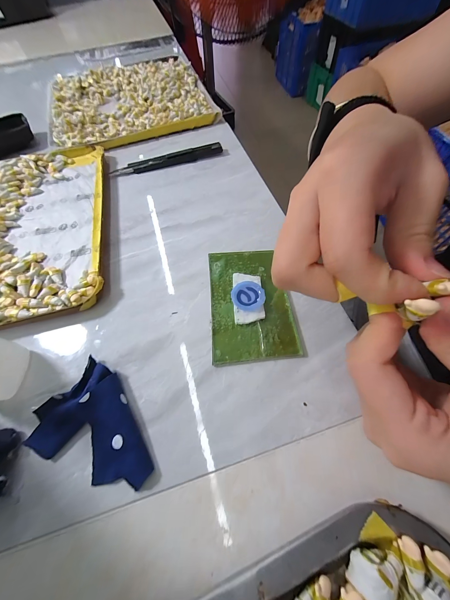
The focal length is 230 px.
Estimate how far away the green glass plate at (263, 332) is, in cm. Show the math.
Opposite edges: (256, 251), (256, 361)
Physical size parallel to the image plane ≈ 9.5 cm
Apparent size = 361 - 251 = 110 px
Depth = focal length · physical size / apparent size = 230 · 9.5 / 110 = 19.9 cm
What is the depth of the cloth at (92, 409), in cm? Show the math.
Opposite edges: (40, 405), (149, 478)
Physical size parallel to the image plane ≈ 8.7 cm
Apparent size = √((149 - 40)² + (478 - 405)²) = 131 px
Depth = focal length · physical size / apparent size = 230 · 8.7 / 131 = 15.3 cm
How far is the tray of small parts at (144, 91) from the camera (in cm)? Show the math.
Opposite edges: (48, 137), (218, 109)
Physical size parallel to the image plane ≈ 28.2 cm
Apparent size = √((218 - 48)² + (137 - 109)²) = 172 px
Depth = focal length · physical size / apparent size = 230 · 28.2 / 172 = 37.7 cm
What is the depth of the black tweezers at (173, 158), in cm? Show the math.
Opposite edges: (109, 174), (222, 148)
Physical size parallel to the image plane ≈ 14.9 cm
Apparent size = √((222 - 109)² + (174 - 148)²) = 116 px
Depth = focal length · physical size / apparent size = 230 · 14.9 / 116 = 29.5 cm
